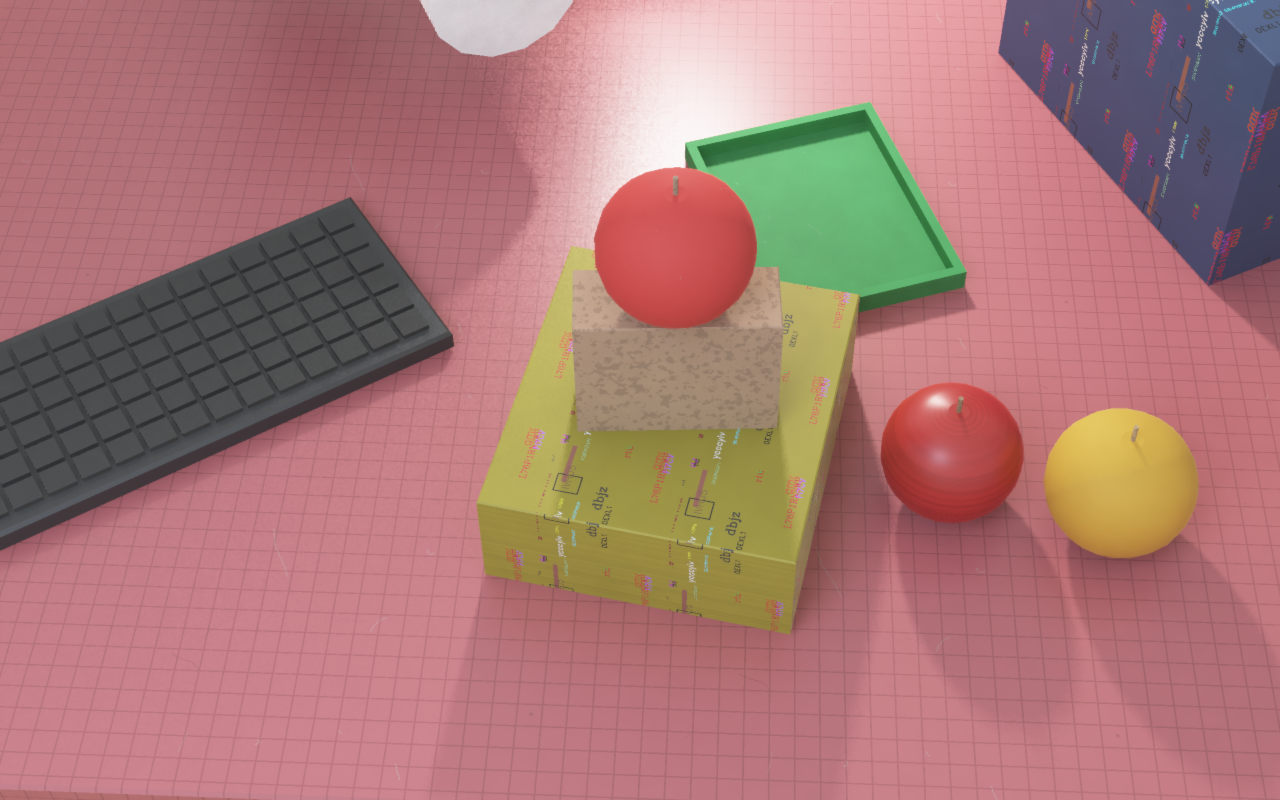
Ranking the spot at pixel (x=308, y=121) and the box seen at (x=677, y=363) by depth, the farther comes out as the spot at pixel (x=308, y=121).
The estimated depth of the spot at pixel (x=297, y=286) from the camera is 114 centimeters.
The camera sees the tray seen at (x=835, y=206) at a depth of 120 centimeters.
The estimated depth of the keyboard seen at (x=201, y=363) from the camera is 111 centimeters.
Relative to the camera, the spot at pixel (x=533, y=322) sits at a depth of 115 centimeters.
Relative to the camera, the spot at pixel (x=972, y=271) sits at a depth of 117 centimeters.
